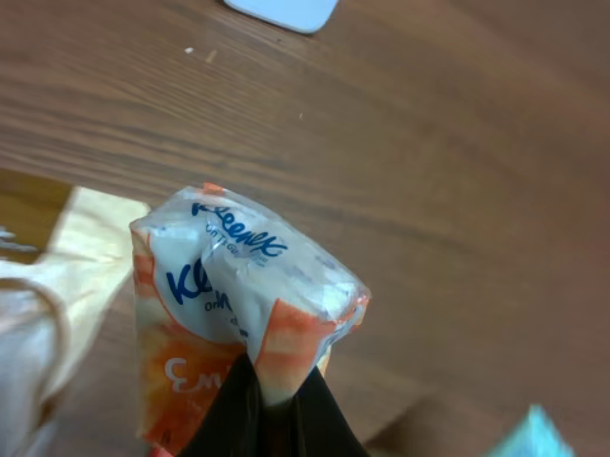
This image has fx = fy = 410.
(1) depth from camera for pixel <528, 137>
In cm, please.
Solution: 40.0 cm
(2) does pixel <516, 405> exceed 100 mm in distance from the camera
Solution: Yes
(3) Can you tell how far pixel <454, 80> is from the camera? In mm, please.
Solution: 387 mm
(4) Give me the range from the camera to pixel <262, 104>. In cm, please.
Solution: 30.8 cm
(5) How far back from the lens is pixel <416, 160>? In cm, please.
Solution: 34.5 cm
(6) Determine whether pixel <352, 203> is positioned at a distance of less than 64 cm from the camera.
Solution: Yes
